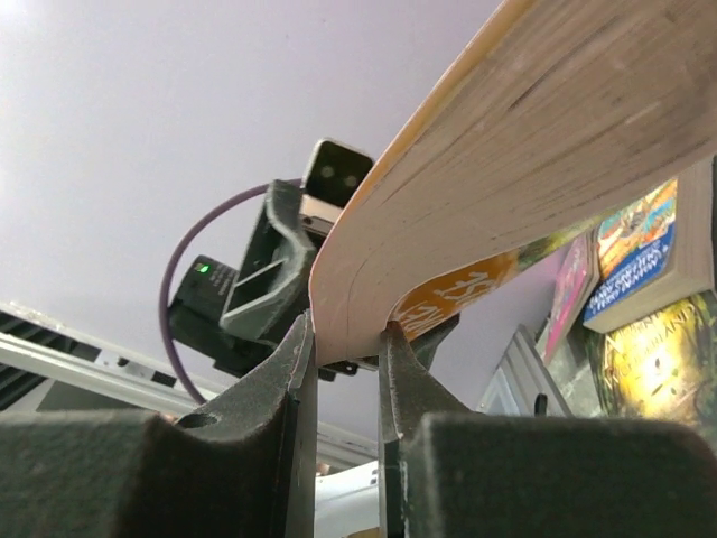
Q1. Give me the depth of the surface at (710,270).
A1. 14.8 inches

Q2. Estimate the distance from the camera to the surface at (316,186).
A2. 13.2 inches

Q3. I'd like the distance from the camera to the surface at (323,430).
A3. 32.2 inches

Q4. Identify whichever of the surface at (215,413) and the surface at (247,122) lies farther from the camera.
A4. the surface at (247,122)

